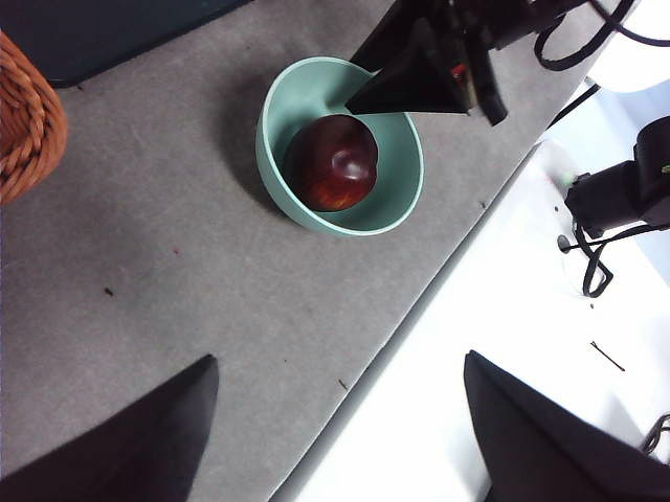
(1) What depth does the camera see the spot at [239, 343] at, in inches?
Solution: It's 11.7 in away.
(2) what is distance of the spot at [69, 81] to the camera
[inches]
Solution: 10.9 in from the camera.
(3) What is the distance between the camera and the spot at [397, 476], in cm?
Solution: 33.1 cm.
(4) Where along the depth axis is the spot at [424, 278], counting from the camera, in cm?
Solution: 38.5 cm or so.
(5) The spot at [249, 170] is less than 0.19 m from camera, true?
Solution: No.
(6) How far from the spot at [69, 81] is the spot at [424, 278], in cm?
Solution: I'd say 27.7 cm.
